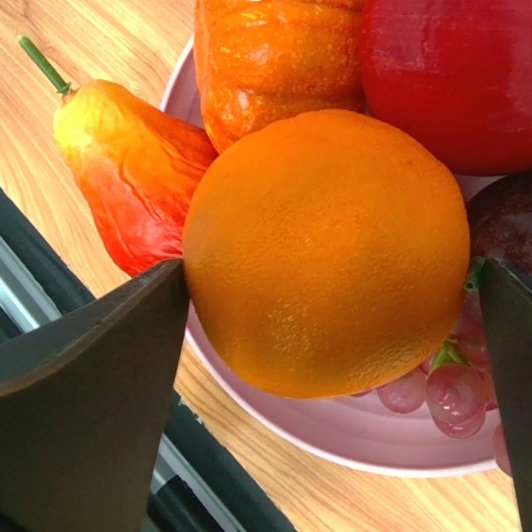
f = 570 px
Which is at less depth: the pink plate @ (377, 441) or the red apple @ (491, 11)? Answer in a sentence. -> Comparing the pink plate @ (377, 441) and the red apple @ (491, 11), the smaller distance from the camera belongs to the red apple.
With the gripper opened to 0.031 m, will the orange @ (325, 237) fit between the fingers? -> No
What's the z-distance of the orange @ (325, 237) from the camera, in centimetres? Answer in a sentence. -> In this image, the depth of the orange @ (325, 237) is roughly 12.0 cm.
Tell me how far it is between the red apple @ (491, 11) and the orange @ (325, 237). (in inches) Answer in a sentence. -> The orange @ (325, 237) lies at a distance from the red apple @ (491, 11) of about 2.8 in.
